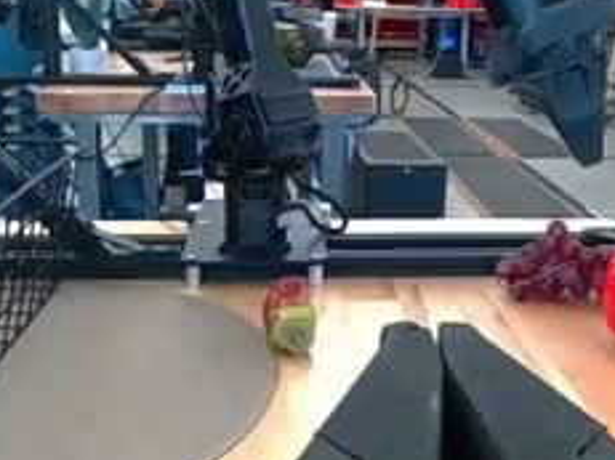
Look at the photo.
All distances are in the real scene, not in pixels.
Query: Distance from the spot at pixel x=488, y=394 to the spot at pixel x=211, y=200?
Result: 80.8 cm
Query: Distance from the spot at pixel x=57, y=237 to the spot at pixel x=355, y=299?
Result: 27.3 cm
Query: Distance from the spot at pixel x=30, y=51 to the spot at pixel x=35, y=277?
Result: 176.0 cm
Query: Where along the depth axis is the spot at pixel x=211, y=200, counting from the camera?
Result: 88.2 cm
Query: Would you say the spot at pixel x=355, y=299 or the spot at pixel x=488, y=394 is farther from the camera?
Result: the spot at pixel x=355, y=299
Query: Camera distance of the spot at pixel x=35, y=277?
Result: 76.3 cm
